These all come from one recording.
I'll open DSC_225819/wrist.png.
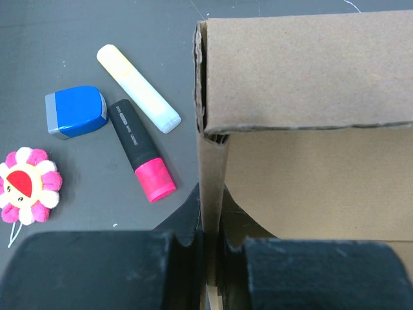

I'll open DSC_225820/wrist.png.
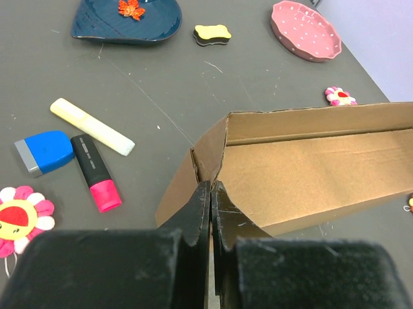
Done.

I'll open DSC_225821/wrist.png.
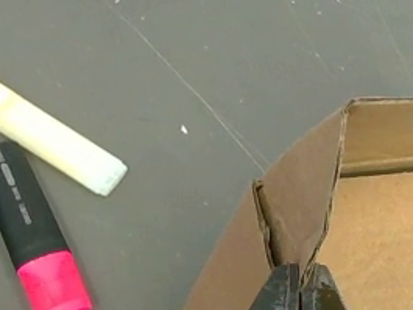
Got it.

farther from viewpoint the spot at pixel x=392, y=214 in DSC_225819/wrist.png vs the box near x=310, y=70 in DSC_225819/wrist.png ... The spot at pixel x=392, y=214 in DSC_225819/wrist.png
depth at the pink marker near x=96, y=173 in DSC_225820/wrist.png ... 30.2 centimeters
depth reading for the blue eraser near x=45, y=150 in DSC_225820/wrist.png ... 29.0 centimeters
